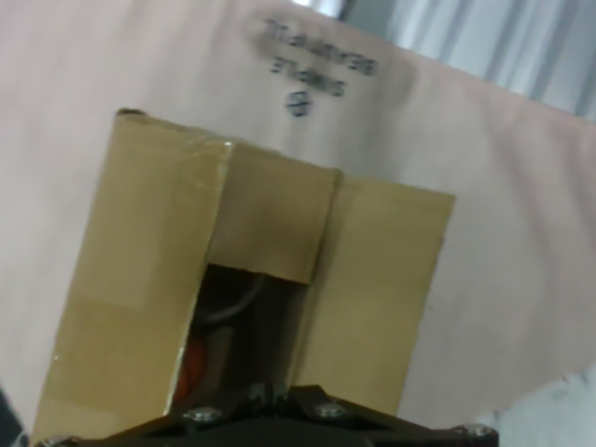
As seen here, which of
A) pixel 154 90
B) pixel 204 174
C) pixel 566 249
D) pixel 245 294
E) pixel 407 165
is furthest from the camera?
pixel 566 249

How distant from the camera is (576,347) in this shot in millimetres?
509

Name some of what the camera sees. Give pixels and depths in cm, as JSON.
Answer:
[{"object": "box", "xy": [143, 279], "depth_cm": 27.5}]

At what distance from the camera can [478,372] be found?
490mm

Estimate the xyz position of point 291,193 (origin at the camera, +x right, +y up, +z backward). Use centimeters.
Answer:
(-0.3, 1.4, -30.3)

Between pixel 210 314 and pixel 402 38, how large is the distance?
9.52 inches

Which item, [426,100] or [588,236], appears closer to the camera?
[426,100]

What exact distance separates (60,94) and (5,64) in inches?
1.44

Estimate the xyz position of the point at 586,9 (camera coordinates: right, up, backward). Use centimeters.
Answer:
(21.8, 16.2, -50.1)

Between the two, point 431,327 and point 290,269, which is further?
point 431,327

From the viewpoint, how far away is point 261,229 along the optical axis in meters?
0.298

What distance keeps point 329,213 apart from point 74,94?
0.673 ft

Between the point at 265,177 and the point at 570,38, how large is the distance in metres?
0.320

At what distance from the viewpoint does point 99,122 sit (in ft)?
1.371

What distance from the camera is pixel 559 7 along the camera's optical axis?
0.496 metres

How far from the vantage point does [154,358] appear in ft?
0.901

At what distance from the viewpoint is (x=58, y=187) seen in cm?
41.4

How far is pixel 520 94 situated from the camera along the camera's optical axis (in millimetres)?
491
